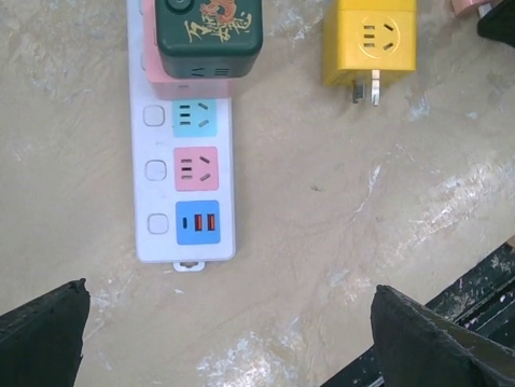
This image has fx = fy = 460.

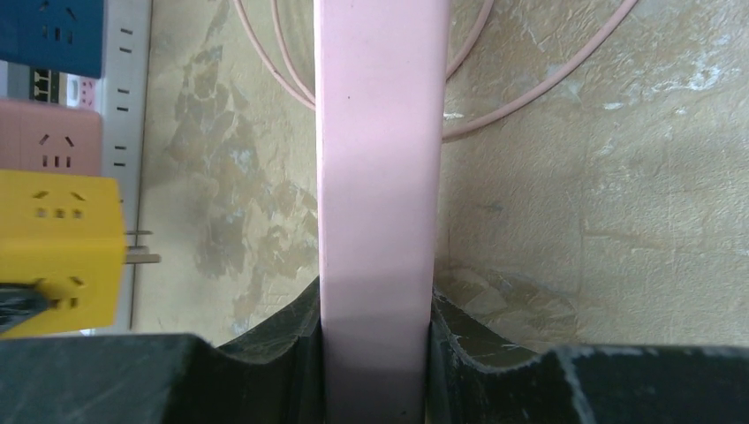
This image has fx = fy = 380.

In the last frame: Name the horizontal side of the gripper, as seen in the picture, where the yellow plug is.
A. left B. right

A

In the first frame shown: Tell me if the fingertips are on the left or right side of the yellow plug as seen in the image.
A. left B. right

A

